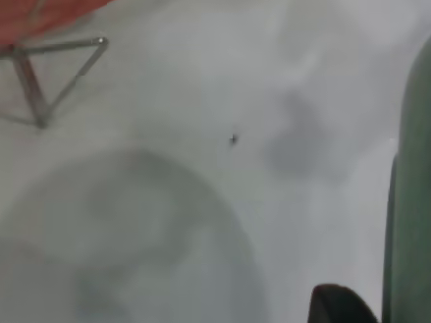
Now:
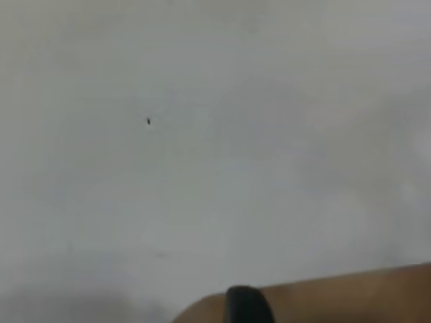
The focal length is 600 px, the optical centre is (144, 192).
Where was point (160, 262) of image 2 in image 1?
out of view
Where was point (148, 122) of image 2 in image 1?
out of view
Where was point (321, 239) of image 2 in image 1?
out of view
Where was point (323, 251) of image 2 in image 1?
out of view
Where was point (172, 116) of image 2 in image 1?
out of view
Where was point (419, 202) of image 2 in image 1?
out of view
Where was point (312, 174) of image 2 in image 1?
out of view
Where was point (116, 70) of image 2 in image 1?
out of view
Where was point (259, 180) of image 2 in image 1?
out of view
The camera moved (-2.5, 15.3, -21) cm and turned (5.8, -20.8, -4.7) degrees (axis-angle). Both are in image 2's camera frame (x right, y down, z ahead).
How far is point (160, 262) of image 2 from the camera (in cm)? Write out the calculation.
Same point in image 1: out of view, so can't triangulate
Depth by eye ≈ 39.8 cm
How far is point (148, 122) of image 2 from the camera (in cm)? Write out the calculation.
Same point in image 1: out of view, so can't triangulate
Depth by eye ≈ 42.0 cm
